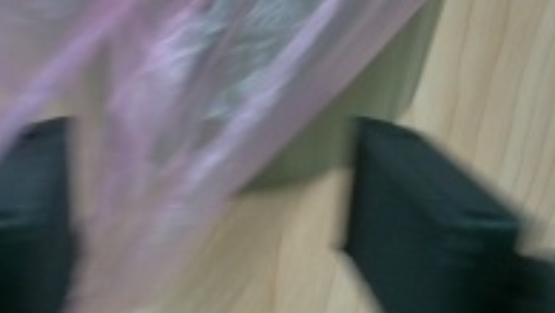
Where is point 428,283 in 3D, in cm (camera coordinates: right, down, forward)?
(1.9, 1.6, 8.4)

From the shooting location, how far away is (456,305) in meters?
0.082

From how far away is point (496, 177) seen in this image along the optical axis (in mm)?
250

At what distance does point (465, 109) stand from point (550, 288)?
203 millimetres

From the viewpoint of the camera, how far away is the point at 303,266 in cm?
23.3

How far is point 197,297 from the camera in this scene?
227mm

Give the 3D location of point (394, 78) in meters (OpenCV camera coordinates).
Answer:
(0.041, -0.029, 0.237)

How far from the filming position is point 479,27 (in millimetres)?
297

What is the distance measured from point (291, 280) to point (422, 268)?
0.148 meters

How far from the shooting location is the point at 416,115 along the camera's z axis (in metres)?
0.270

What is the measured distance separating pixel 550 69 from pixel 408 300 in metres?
0.219

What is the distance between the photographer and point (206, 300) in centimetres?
22.7

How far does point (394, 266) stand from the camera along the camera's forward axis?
93mm

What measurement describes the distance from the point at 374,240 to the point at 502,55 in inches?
8.32

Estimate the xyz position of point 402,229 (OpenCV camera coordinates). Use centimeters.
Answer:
(1.7, 1.0, 9.0)

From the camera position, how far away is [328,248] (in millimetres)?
237

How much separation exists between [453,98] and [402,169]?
190mm

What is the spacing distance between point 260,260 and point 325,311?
0.030m
